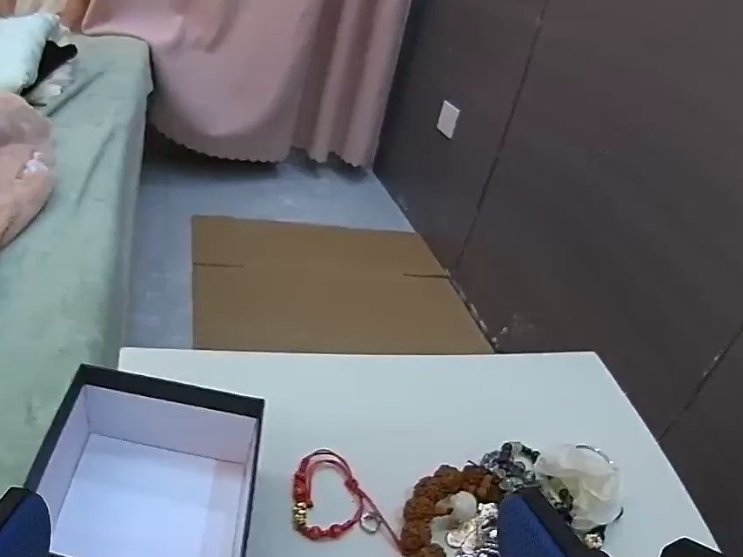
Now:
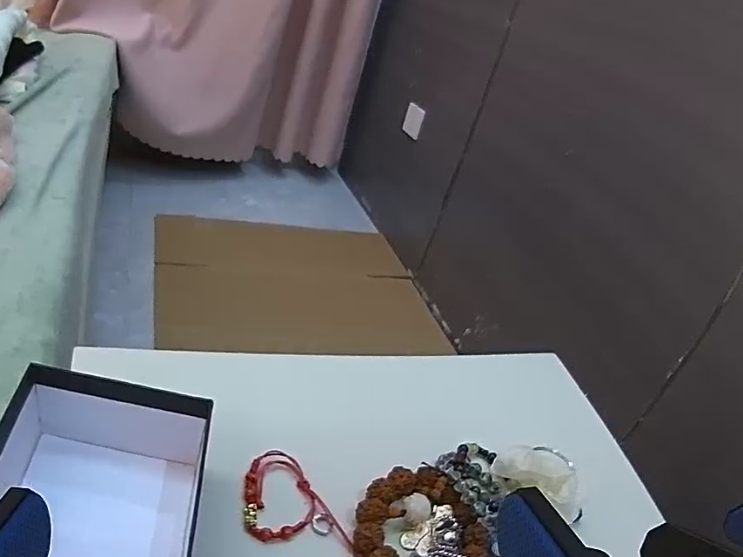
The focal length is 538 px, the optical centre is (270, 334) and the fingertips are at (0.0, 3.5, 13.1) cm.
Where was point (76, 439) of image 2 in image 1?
[125, 440]
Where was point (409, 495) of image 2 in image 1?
[455, 493]
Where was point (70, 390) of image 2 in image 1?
[120, 390]
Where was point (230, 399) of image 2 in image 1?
[280, 398]
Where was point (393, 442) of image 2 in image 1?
[440, 440]
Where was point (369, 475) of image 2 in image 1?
[415, 474]
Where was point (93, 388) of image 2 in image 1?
[143, 388]
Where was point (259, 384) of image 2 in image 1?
[307, 383]
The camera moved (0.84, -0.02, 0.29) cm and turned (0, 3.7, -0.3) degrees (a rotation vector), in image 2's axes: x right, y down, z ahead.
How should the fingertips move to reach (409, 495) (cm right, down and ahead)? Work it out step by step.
In image 1: (455, 493)
Lens distortion: too large to triangulate
Depth ≈ 32.1 cm
Right of the camera ≈ 8.7 cm
Down from the camera ≈ 10.1 cm
From the fingertips = (right, down, depth) - fingertips = (8.7, 10.1, 32.1) - (0.0, 3.5, 13.1) = (8.7, 6.6, 19.0) cm
Is that point where the fingertips would close? no
